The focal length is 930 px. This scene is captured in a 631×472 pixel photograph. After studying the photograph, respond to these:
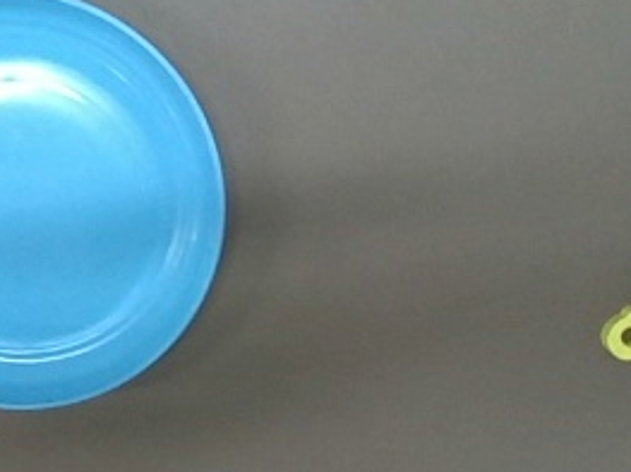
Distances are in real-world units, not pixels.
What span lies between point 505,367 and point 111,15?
269mm

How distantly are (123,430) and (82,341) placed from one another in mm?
57

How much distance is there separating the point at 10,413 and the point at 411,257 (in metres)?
0.22

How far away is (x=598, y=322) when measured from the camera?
0.51m

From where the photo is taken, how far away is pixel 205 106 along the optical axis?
0.45 m

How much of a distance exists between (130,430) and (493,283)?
202mm

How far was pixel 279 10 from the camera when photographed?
17.72 inches

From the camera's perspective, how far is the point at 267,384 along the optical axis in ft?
1.59

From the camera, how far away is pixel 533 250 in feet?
1.64

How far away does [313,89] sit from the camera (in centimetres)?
46.0

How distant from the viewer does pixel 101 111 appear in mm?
433

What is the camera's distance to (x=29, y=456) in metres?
0.47

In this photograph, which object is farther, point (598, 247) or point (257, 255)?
point (598, 247)

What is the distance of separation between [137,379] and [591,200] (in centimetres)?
24.7

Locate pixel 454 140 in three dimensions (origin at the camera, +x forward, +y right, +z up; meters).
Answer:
(0.479, 0.066, 0.045)

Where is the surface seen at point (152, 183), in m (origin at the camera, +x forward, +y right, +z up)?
(0.443, -0.078, 0.025)

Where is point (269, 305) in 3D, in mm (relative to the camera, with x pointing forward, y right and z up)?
(476, -24, -36)

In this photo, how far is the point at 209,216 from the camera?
0.44 meters

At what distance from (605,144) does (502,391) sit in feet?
0.44

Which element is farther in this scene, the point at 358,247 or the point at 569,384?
the point at 569,384
